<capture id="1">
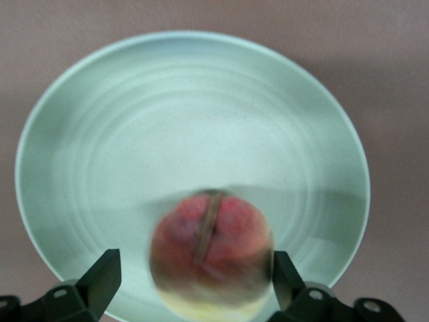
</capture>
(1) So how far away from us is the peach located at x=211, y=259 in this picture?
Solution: 14.0 centimeters
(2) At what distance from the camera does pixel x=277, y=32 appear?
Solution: 15.3 centimeters
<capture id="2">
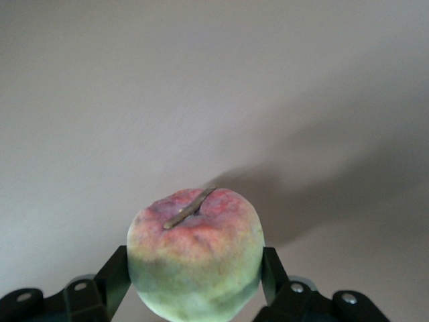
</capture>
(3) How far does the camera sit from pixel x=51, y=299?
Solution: 10.9 centimeters
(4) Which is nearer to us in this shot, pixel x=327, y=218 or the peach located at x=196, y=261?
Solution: the peach located at x=196, y=261
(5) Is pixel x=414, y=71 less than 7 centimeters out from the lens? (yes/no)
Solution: no
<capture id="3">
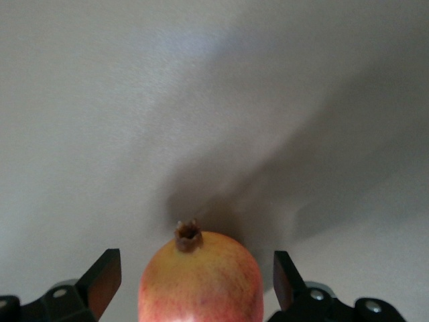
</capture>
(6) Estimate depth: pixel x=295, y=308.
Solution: 9.6 centimeters
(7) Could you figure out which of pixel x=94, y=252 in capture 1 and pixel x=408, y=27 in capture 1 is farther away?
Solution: pixel x=94, y=252 in capture 1
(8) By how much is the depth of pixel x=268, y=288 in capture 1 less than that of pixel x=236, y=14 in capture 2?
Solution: 5.8 centimeters
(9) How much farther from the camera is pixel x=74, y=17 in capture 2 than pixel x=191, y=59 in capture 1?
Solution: 8.7 centimeters
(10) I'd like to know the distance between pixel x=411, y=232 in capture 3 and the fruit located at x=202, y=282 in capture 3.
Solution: 13.0 centimeters
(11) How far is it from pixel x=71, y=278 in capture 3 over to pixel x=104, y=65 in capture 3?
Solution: 17.7 centimeters
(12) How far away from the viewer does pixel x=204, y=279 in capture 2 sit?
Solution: 12.0 centimeters
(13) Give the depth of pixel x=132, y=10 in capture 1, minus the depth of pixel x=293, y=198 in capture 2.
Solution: -6.2 centimeters
